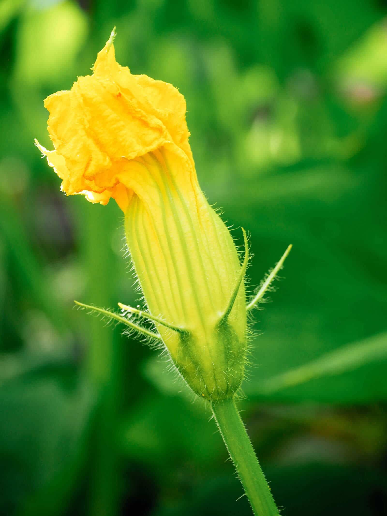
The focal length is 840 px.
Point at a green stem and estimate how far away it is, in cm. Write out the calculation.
Pixel: (244, 458)
Edge pixels: (221, 401), (268, 515)
Apparent size = sqrt((268 - 221)^2 + (515 - 401)^2) = 123 px
Actual size: about 3.4 cm
Depth = focal length * actual size / apparent size = 840 * 3.4 / 123 = 23.2 cm
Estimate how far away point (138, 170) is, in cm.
24.0
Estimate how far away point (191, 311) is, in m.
0.235
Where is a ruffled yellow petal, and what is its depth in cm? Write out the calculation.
Pixel: (115, 130)
Edge pixels: (51, 166), (180, 93)
Apparent size = sqrt((180 - 51)^2 + (166 - 93)^2) = 148 px
Actual size: about 4.1 cm
Depth = focal length * actual size / apparent size = 840 * 4.1 / 148 = 23.3 cm
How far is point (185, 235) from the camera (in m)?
0.237
